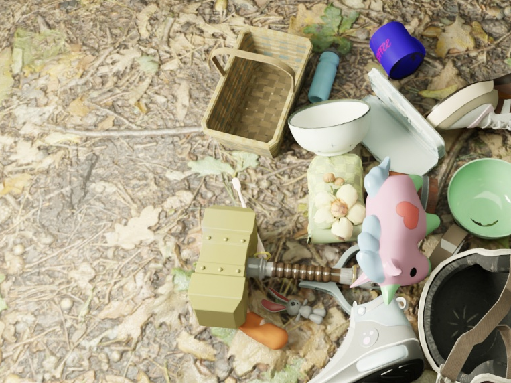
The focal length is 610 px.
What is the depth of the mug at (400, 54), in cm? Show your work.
Edge pixels: (381, 26), (412, 73)
Physical size ≈ 11.5 cm
Size in pixels = √((412 − 381)² + (73 − 26)²) = 56 px
Depth = focal length × physical size ÷ size in pixels = 610 × 11.5 ÷ 56 = 125.3 cm
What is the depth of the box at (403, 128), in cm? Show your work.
Edge pixels: (368, 72), (442, 156)
Physical size ≈ 21.1 cm
Size in pixels = √((442 − 368)² + (156 − 72)²) = 112 px
Depth = focal length × physical size ÷ size in pixels = 610 × 21.1 ÷ 112 = 114.9 cm
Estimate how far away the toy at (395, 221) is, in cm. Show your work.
Edge pixels: (403, 174), (386, 304)
Physical size ≈ 21.2 cm
Size in pixels = √((403 − 386)² + (304 − 174)²) = 131 px
Depth = focal length × physical size ÷ size in pixels = 610 × 21.2 ÷ 131 = 98.7 cm
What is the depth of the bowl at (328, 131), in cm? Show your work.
Edge pixels: (290, 131), (370, 120)
Physical size ≈ 14.9 cm
Size in pixels = √((370 − 290)² + (131 − 120)²) = 81 px
Depth = focal length × physical size ÷ size in pixels = 610 × 14.9 ÷ 81 = 112.2 cm
